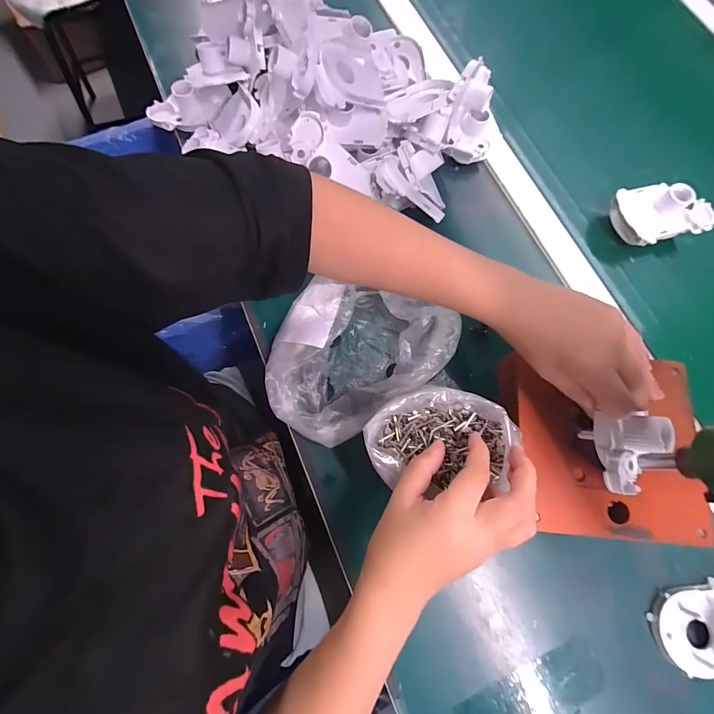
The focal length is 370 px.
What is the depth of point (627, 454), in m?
0.27
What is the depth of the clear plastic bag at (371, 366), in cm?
37.6
